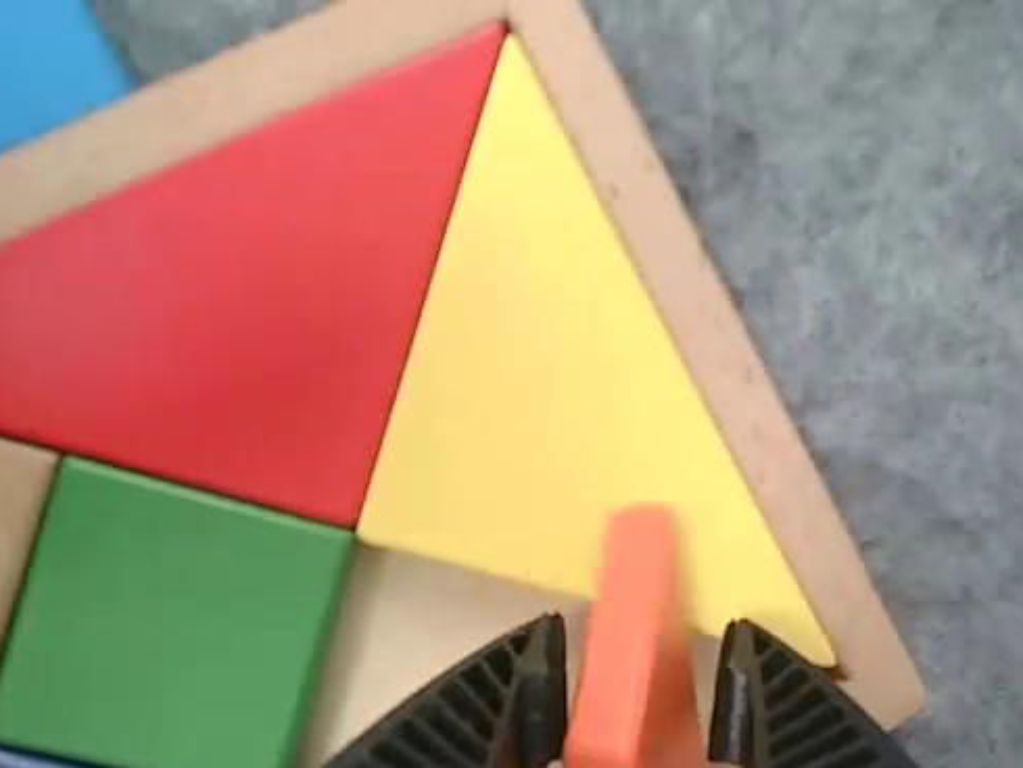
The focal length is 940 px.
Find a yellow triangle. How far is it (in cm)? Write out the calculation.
Location: (550, 355)
Endpoints: (363, 506), (675, 346)
Apparent span = sqrt((675 - 363)^2 + (506 - 346)^2) = 351 px
True span ≈ 4.6 cm
Distance = focal length * true span / apparent span = 940 * 4.6 / 351 = 12.3 cm
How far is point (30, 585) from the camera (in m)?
0.114
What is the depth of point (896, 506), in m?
0.144
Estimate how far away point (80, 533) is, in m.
0.115
